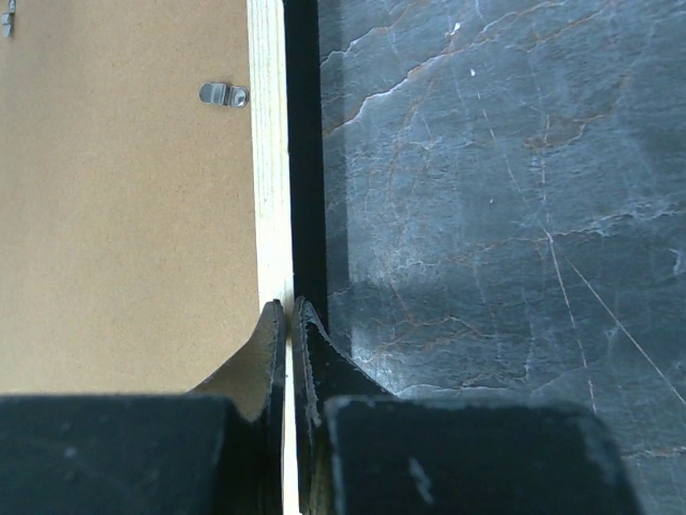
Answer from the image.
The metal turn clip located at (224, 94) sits 7 inches from the camera.
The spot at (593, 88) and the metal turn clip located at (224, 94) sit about 5 inches from each other.
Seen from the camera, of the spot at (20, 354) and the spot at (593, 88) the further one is the spot at (20, 354).
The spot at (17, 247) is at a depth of 10 inches.
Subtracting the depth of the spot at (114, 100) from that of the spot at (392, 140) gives -2 inches.
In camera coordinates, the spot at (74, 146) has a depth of 9 inches.
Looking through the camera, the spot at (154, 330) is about 8 inches away.
